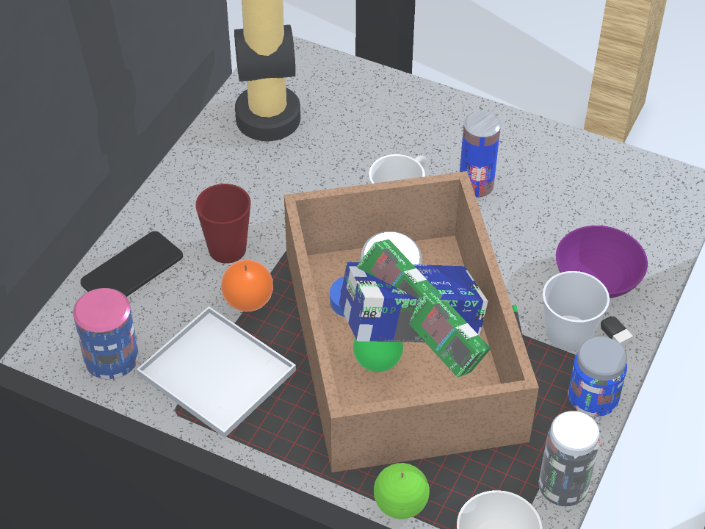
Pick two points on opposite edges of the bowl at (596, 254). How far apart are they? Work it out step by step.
True size ≈ 12.5 cm
Edges: (563, 237), (642, 278)
Size in pixels = √((642 − 563)² + (278 − 237)²) = 89 px
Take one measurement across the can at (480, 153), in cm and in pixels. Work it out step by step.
True size ≈ 5.2 cm
Edges: (461, 152), (497, 155)
Size in pixels = √((497 − 461)² + (155 − 152)²) = 36 px
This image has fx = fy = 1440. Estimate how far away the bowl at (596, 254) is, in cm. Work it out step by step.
Depth = focal length × true size / size in pixels = 1440 × 12.5 / 89 = 202.2 cm
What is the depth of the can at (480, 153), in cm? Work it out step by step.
Depth = focal length × true size / size in pixels = 1440 × 5.2 / 36 = 208.0 cm
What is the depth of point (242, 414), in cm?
187.4
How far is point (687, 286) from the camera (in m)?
3.169
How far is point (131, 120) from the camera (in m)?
2.249
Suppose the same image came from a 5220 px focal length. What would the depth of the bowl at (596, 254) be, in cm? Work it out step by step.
Depth = focal length × true size / size in pixels = 5220 × 12.5 / 89 = 733.1 cm
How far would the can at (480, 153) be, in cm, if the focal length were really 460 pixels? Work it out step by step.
Depth = focal length × true size / size in pixels = 460 × 5.2 / 36 = 66.4 cm
